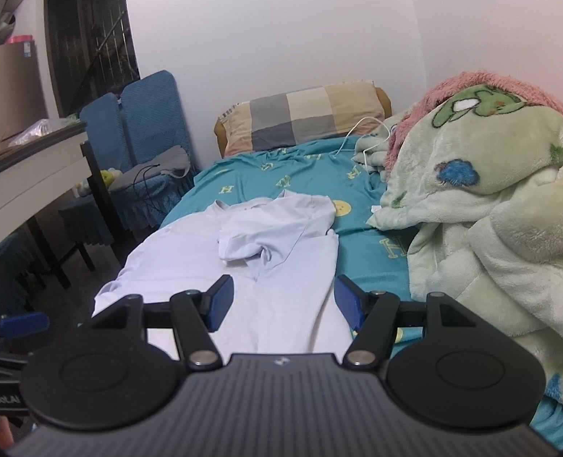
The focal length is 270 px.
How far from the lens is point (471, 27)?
571 mm

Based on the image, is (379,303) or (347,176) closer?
(379,303)

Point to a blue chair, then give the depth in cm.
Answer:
[148, 112], 127.8 cm

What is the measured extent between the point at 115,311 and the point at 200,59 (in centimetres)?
147.1

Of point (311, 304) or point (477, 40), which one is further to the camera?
point (477, 40)

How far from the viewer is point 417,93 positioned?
1129 millimetres

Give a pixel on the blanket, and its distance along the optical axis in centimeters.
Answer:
(478,194), 26.8 centimeters

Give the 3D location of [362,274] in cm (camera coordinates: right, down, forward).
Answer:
(11.8, 6.8, 38.1)

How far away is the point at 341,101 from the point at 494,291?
1013 millimetres

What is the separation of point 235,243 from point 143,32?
148.5 centimetres

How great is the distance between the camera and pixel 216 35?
3.591ft

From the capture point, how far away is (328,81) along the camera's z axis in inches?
45.88

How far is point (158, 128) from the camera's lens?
4.337 feet

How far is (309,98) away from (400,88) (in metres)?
0.515

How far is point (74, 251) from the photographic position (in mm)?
1604

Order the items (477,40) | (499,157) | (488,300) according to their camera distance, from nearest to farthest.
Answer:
(488,300), (499,157), (477,40)

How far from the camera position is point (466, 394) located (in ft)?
0.128

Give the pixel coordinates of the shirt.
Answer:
(191,260)

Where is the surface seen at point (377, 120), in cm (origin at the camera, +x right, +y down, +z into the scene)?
(38.9, -43.3, 97.9)

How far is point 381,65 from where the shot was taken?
1.088 m
